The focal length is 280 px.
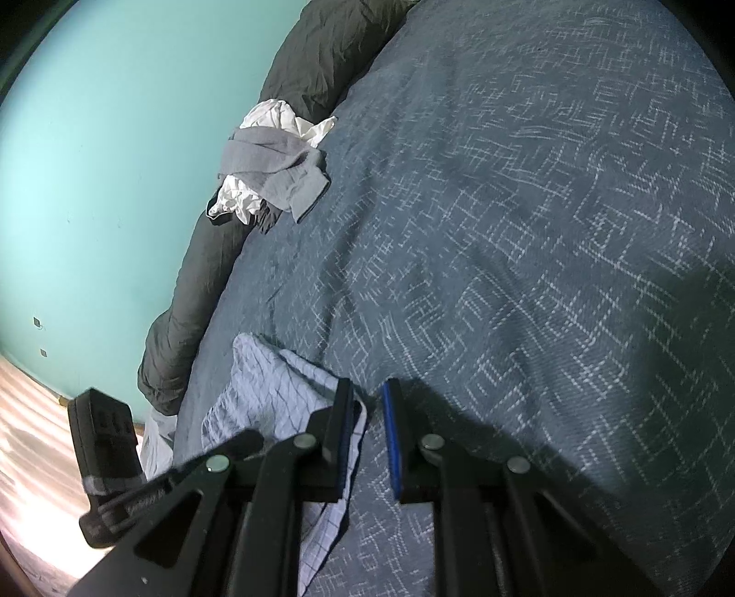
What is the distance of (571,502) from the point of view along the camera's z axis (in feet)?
0.154

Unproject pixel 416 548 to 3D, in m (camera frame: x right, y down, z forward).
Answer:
(0.020, 0.096, 0.087)

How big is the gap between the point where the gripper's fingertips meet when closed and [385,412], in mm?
27

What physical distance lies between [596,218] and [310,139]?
710 millimetres

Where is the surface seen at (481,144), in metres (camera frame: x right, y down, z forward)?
(0.067, -0.101, 0.135)

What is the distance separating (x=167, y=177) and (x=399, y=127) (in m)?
1.067

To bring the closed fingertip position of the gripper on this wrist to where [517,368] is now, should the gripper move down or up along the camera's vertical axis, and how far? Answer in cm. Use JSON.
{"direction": "up", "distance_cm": 1.8}

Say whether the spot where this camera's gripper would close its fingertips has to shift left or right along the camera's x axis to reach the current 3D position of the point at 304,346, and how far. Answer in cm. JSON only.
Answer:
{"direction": "left", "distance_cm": 4.9}

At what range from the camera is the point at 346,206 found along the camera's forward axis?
24.5cm

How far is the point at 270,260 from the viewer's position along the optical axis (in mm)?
452

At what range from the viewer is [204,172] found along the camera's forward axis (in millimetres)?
855

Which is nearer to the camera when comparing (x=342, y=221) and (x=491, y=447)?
(x=491, y=447)

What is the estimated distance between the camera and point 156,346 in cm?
93.1

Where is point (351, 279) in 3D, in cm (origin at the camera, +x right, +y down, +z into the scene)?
(-1.1, -2.6, 20.0)

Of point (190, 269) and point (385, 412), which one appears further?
point (190, 269)

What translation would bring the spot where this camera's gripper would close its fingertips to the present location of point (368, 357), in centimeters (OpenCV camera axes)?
(-0.1, -1.4, 2.6)

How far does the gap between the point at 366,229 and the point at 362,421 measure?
0.451 feet

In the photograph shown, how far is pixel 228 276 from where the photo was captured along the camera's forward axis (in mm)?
796

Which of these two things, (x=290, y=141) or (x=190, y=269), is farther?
(x=190, y=269)

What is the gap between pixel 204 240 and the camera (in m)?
0.743

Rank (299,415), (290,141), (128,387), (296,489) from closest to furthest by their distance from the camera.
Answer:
(296,489) → (299,415) → (290,141) → (128,387)

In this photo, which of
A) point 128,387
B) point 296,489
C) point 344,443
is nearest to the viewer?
point 296,489

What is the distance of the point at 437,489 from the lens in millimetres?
66

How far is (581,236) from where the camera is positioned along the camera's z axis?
0.257ft

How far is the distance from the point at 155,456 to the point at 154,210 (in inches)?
46.06

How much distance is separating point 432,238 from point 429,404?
8.6 cm

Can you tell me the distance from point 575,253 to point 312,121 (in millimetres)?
745
